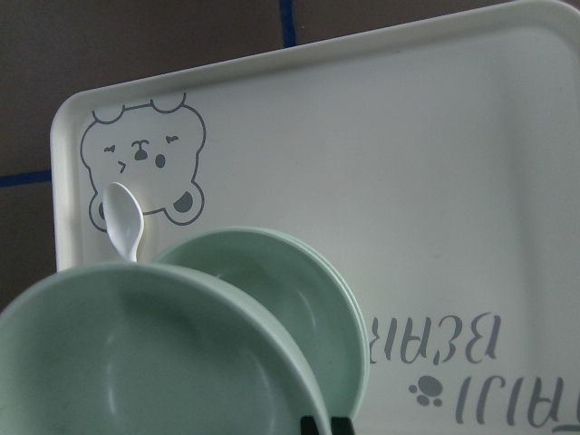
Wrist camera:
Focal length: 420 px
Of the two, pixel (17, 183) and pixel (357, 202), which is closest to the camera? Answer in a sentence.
Comparing pixel (17, 183) with pixel (357, 202), the nearer to the camera is pixel (357, 202).

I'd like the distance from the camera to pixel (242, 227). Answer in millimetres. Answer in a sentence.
The camera depth at pixel (242, 227) is 293 millimetres.

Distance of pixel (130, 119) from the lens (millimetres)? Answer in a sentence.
Relative to the camera, pixel (130, 119) sits at a depth of 326 millimetres.

